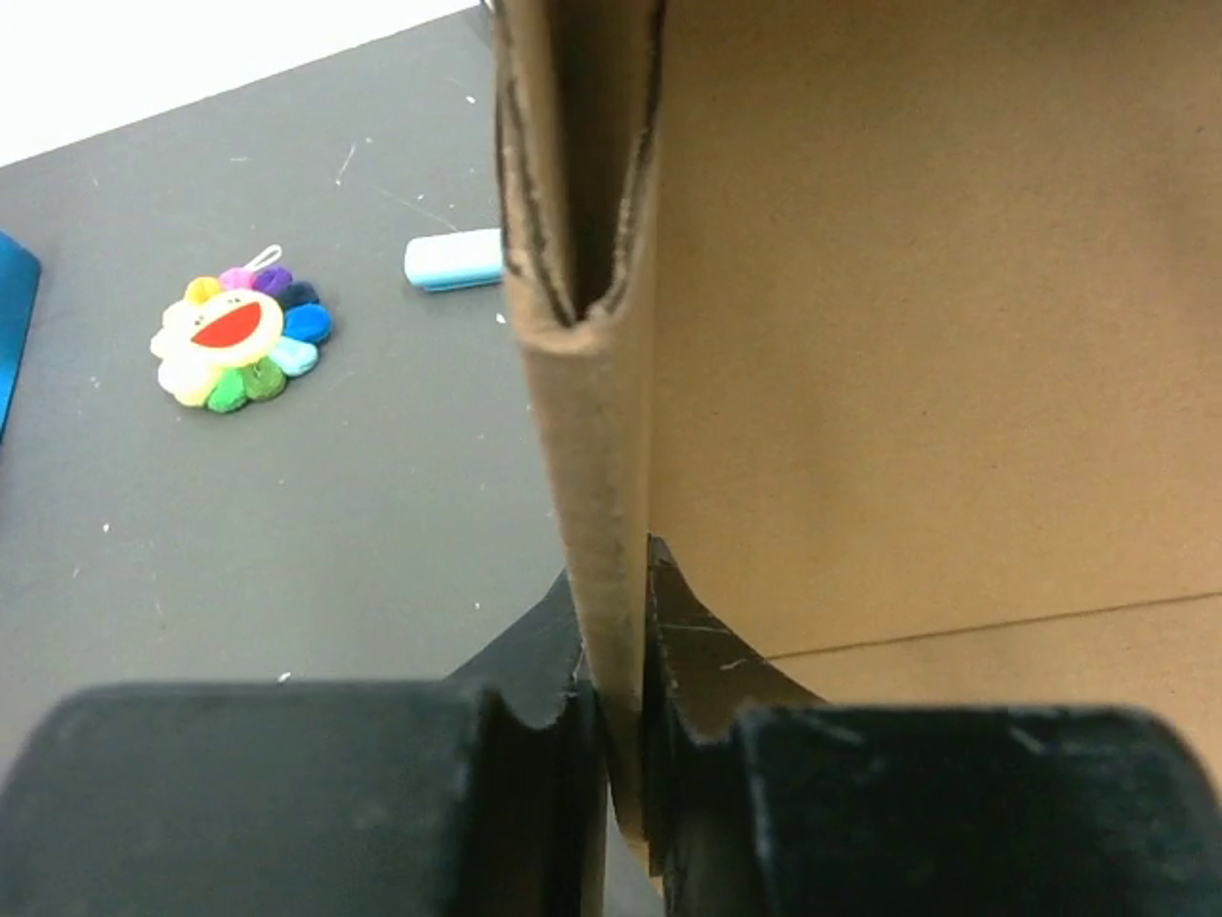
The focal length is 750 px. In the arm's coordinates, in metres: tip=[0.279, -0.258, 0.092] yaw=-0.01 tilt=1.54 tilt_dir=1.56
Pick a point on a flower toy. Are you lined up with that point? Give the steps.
Flower toy: at (243, 333)
Where the gripper would land if lowered straight down: (660, 698)
Error right in the image ≈ -0.164 m
Error up in the image ≈ 0.148 m
Image right, in the arm's axes = (cos(yaw), sin(yaw)) = (cos(-0.01), sin(-0.01)) = (1.000, -0.010)
Image up, in the arm's axes = (-sin(yaw), cos(yaw)) = (0.010, 1.000)
Move = error right × image right + error up × image up = -0.164 × (1.000, -0.010) + 0.148 × (0.010, 1.000) = (-0.163, 0.150) m
Goal = tip + move = (0.279, -0.258) + (-0.163, 0.150) = (0.116, -0.108) m
Length of the move = √((-0.163)² + 0.150²) = 0.222 m
Lined up (within 0.02 m)? 0.222 ≥ 0.02, so no
